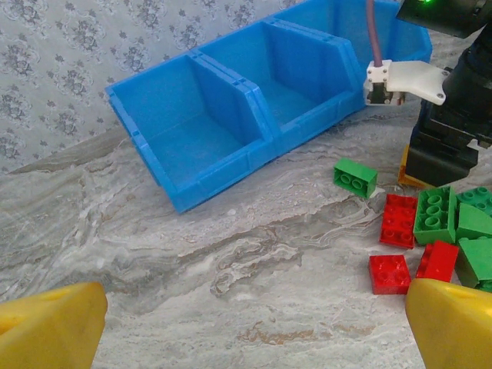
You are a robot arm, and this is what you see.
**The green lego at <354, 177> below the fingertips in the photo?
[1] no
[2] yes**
[1] no

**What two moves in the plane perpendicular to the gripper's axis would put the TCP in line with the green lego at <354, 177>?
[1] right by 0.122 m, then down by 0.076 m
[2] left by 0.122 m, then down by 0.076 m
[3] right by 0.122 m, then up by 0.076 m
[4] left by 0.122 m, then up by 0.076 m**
[1] right by 0.122 m, then down by 0.076 m

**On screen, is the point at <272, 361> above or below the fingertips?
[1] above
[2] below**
[2] below

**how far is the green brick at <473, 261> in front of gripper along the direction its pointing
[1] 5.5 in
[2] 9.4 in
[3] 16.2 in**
[1] 5.5 in

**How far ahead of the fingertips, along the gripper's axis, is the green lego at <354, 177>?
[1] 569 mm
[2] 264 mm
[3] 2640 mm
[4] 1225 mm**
[2] 264 mm

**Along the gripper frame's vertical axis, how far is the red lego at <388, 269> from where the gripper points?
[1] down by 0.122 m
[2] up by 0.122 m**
[1] down by 0.122 m

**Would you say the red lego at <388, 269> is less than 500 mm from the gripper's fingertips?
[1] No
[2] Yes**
[2] Yes

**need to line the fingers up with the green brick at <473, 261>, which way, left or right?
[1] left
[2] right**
[2] right

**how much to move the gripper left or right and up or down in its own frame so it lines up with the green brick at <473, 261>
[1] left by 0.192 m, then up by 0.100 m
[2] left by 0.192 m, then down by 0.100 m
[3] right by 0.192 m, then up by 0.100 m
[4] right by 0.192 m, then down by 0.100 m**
[4] right by 0.192 m, then down by 0.100 m

